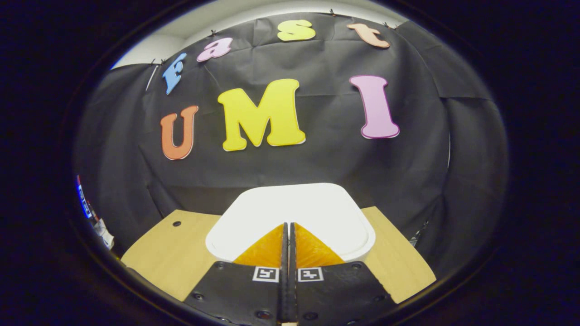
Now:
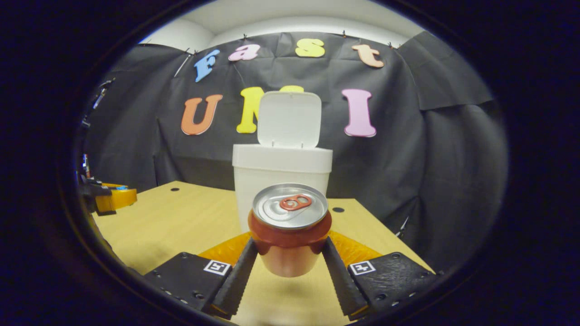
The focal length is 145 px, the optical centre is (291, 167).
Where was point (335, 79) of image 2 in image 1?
[337, 63]
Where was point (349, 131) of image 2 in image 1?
[367, 133]
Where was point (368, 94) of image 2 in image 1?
[382, 81]
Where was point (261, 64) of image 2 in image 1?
[236, 58]
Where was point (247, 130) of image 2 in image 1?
[235, 147]
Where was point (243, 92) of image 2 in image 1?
[220, 98]
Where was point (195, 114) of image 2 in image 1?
[174, 134]
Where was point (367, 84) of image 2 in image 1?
[378, 69]
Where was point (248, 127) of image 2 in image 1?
[236, 142]
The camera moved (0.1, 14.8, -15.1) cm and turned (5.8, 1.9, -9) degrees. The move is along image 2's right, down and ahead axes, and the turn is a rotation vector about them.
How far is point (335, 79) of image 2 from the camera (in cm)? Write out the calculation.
Same point in image 1: (337, 63)
Lens distortion: too large to triangulate
Depth ≈ 65.0 cm
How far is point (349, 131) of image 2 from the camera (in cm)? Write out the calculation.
Same point in image 1: (367, 133)
Lens distortion: too large to triangulate
Depth ≈ 64.9 cm
